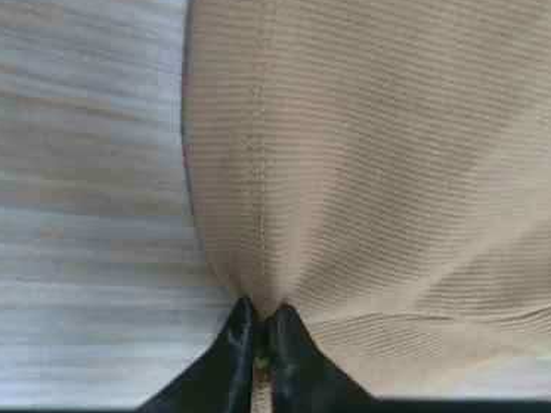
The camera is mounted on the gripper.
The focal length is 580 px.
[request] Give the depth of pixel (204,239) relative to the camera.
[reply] 13.4 centimetres.
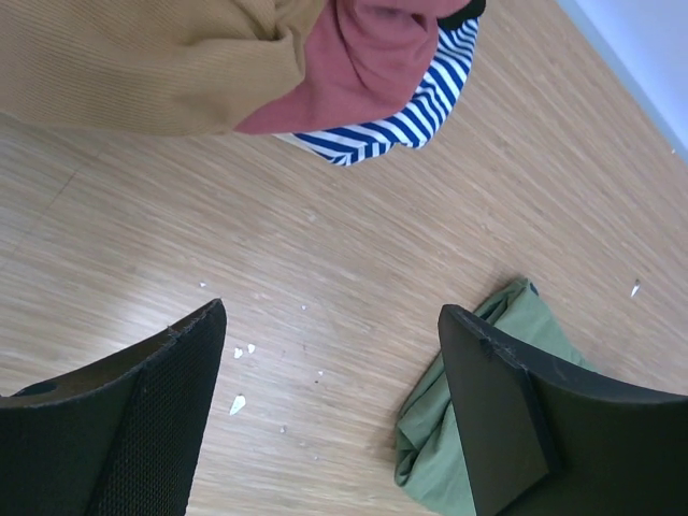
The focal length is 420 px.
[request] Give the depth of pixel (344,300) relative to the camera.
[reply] 35.5 centimetres.
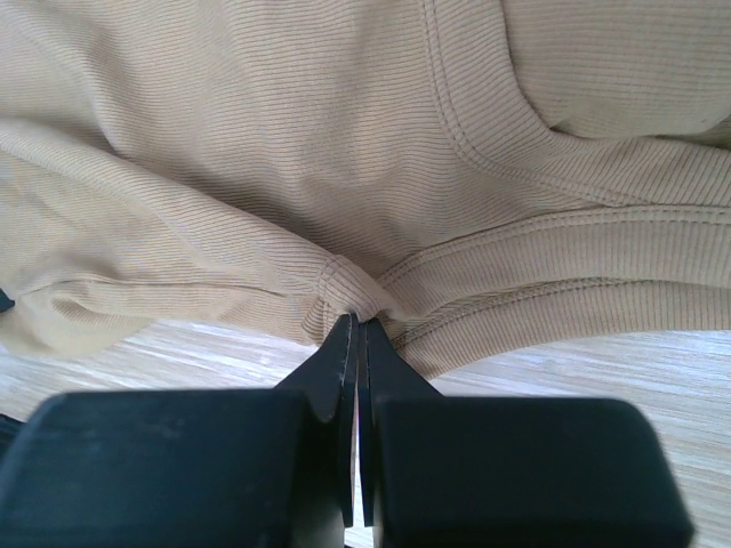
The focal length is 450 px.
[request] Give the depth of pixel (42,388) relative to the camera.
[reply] 33.7 centimetres.
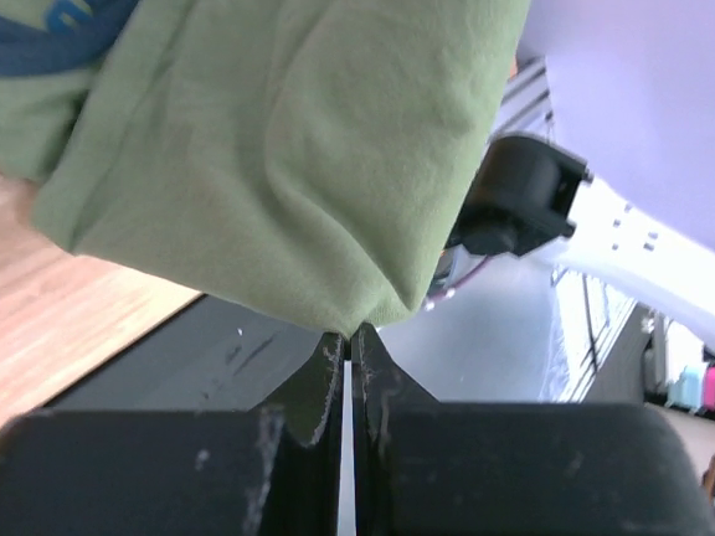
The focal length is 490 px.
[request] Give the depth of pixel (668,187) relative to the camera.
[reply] 60.9 centimetres.
